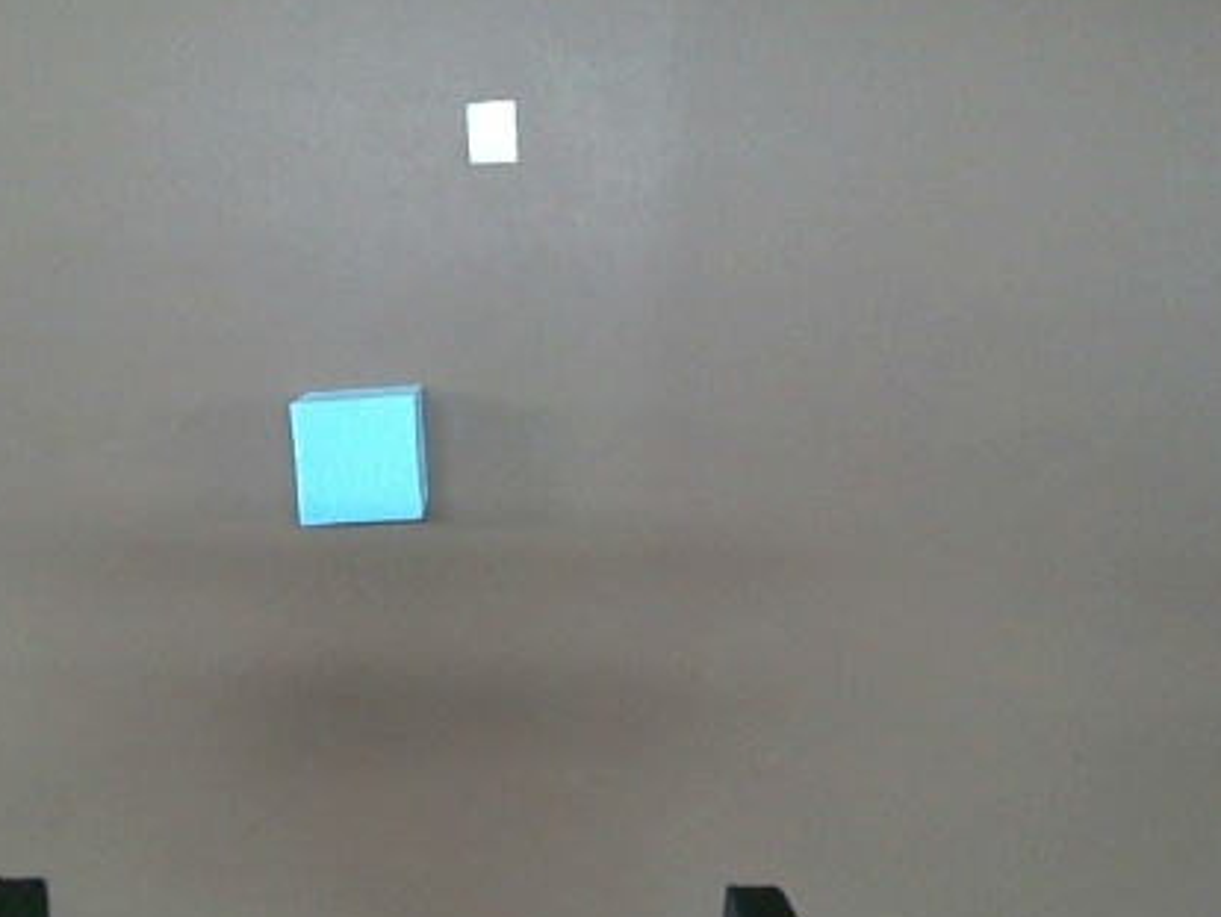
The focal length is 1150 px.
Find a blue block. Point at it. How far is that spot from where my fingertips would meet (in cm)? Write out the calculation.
Where the fingertips would meet: at (391, 907), depth ≈ 16.4 cm
Blue block: at (358, 458), depth ≈ 54.5 cm
Forward = object depth - fingertip depth = 54.5 - 16.4 = 38.1 cm
Right of the fingertips ≈ -4.0 cm
Down from the fingertips ≈ -7.0 cm
Straight-line distance = √(forward² + right² + down²) = √(38.1² + (-4.0)² + (-7.0)²) = 38.9 cm
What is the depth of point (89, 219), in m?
0.588
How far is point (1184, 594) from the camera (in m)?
0.616
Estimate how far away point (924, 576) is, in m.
0.616
